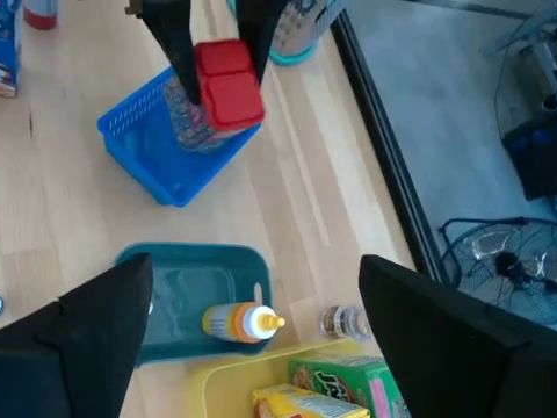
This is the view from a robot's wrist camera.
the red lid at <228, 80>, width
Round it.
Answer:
4 centimetres
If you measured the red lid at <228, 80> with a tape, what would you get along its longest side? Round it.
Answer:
7 centimetres
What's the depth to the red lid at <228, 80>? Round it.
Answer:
28 centimetres
